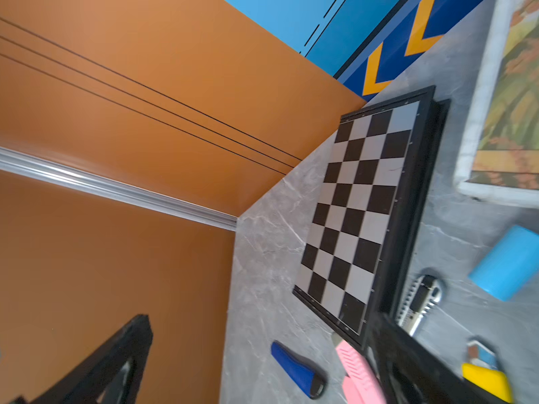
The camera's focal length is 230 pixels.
Q: From end to end, how long is the black-and-white chessboard located at (373, 187)? I need it in metres. Reply in plain English.
A: Maybe 0.318 m.
Q: Width across the black-and-white chessboard located at (373, 187), please. I need it in metres. Reply in plain English.
A: My estimate is 0.148 m.
Q: How far does the camera sit from the black-and-white chessboard located at (373, 187)? I need it in metres. Reply in plain English.
A: About 0.323 m from the camera.
